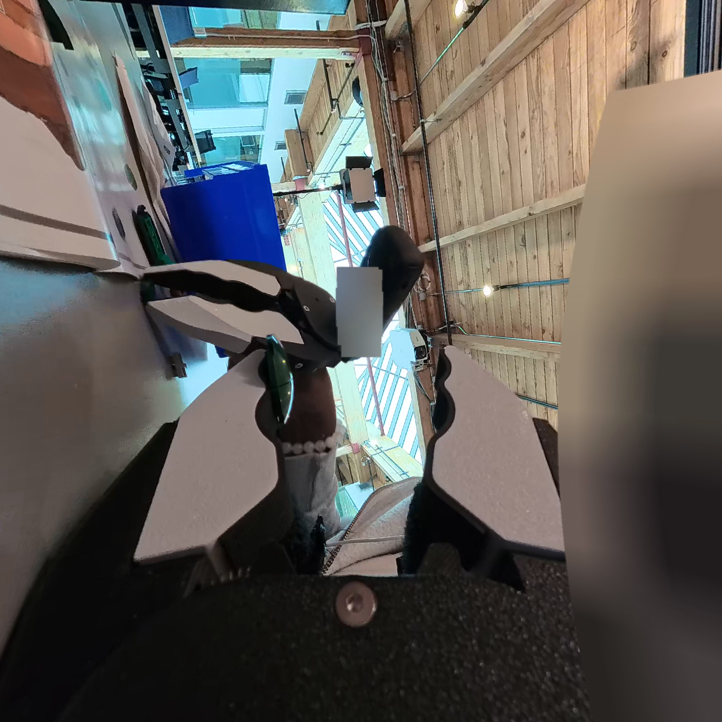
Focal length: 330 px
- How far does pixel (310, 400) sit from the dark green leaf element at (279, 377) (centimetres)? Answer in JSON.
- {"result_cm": 20.7}
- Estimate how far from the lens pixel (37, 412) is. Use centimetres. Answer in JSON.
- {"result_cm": 7.1}
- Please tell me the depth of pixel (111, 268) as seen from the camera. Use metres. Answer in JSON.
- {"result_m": 0.120}
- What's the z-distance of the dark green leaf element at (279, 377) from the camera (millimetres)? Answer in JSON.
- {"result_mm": 109}
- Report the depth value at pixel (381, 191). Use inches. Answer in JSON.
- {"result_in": 90.1}
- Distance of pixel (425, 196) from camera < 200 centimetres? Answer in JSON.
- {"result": false}
